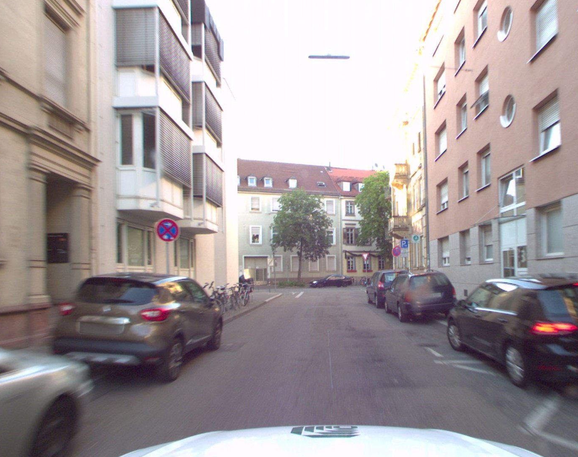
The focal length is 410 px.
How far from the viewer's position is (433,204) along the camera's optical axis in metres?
21.3

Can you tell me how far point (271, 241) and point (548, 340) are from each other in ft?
159

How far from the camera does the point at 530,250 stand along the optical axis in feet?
36.3

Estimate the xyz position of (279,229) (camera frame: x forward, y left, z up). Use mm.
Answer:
(45924, 851, -246)

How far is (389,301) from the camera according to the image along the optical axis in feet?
47.2

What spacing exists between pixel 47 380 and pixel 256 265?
49.6m

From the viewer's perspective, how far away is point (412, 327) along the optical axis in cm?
1072

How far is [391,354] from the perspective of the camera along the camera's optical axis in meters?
7.12

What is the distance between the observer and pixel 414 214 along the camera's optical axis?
2638 cm

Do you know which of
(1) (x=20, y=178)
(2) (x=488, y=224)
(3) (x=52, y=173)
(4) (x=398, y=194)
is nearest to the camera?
(1) (x=20, y=178)

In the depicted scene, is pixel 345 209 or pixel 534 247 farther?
pixel 345 209

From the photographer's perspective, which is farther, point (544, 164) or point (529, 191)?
point (529, 191)

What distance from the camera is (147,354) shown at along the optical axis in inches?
226

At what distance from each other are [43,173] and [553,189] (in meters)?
11.9

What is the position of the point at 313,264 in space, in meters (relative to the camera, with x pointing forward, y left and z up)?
(54.36, -3.47, -4.88)

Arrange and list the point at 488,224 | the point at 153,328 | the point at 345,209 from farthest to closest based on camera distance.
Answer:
1. the point at 345,209
2. the point at 488,224
3. the point at 153,328

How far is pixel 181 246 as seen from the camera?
17789mm

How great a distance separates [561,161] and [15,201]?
12.1 m

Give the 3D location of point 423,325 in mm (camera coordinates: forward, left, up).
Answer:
(11100, -3860, -2724)

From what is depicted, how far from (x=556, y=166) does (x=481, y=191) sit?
16.0 ft

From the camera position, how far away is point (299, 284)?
46.7m

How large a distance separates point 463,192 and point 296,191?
32122 mm

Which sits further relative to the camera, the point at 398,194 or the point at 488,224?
the point at 398,194
